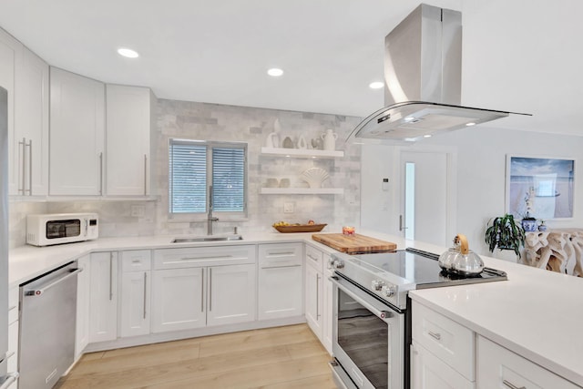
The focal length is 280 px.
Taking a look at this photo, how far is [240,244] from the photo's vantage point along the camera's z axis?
2619 mm

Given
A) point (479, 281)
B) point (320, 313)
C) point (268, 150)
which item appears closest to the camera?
point (479, 281)

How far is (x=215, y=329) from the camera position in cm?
262

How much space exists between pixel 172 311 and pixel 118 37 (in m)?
2.15

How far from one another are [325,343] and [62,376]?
1.94 meters

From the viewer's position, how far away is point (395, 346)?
1.28 metres

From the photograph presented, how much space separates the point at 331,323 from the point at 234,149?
2.08 metres

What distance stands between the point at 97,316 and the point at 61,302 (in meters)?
0.50

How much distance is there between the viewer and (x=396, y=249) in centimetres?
217

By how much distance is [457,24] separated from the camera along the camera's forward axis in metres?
1.52

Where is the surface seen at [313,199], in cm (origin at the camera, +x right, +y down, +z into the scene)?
(28, 7, 346)

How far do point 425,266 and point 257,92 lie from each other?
2156 mm

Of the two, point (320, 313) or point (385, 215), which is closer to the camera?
point (320, 313)

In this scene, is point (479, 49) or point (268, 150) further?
point (268, 150)

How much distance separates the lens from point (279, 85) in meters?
2.60

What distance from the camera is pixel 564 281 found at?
1399 mm

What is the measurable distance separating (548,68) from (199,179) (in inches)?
130

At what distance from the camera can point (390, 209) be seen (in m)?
3.66

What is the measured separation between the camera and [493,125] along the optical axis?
3.96m

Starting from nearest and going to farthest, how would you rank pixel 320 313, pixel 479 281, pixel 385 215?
pixel 479 281 → pixel 320 313 → pixel 385 215

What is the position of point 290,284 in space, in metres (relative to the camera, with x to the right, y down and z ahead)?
(-0.01, 0.89, 2.74)

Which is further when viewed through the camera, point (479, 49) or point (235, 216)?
point (235, 216)

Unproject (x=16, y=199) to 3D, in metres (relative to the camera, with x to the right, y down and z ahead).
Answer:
(-1.85, 0.03, 1.87)
